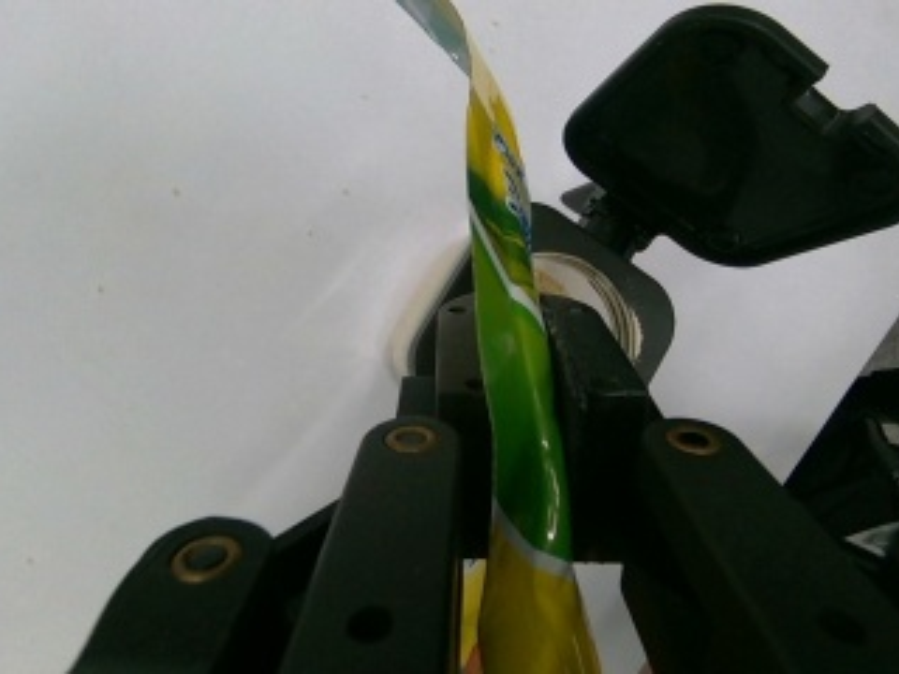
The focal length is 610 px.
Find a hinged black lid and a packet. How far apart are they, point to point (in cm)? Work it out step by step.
Hinged black lid: at (743, 133), depth ≈ 14.6 cm
Packet: at (518, 380), depth ≈ 8.6 cm
Gap in the image plane ≈ 8.2 cm
Depth gap = 14.6 - 8.6 = 6.0 cm
Total distance = √(gap in the image plane² + depth gap²) = √(8.2² + 6.0²) = 10.2 cm
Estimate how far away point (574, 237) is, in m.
0.20
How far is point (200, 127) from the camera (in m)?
0.25
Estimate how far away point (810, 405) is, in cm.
31.5
